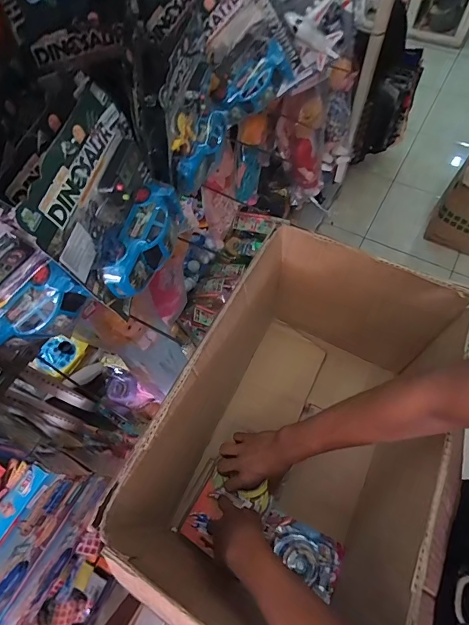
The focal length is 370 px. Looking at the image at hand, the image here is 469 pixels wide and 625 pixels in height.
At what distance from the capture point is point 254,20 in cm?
58.1

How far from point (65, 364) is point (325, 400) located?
0.969m

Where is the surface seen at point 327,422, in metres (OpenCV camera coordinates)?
(0.120, 0.144, 0.483)

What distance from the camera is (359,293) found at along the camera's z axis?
581 mm

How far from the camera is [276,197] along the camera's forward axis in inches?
61.35

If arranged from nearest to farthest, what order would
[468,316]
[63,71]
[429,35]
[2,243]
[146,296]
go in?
[2,243] < [468,316] < [63,71] < [146,296] < [429,35]

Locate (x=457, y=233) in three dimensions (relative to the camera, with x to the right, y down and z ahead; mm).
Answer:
(899, -319, 1493)

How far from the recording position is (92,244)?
0.422 meters

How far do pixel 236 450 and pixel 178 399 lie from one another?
187mm

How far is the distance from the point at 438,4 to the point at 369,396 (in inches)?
96.01

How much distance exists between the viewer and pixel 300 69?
76.5 centimetres

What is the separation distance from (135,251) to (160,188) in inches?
3.81

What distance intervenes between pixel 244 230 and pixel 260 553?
1.226 m

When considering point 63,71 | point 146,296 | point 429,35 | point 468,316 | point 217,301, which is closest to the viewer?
point 468,316

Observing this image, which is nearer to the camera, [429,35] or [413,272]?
[413,272]

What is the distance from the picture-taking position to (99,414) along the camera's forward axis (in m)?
1.177

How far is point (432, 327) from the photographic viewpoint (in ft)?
1.852

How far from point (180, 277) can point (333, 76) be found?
2.532 ft

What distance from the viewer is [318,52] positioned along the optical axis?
72.0cm

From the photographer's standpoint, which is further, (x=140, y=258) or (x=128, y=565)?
(x=140, y=258)

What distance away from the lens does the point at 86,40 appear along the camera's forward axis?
529 millimetres

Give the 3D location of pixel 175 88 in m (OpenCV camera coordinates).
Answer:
(-0.077, -0.290, 0.481)

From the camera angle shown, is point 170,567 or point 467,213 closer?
point 170,567
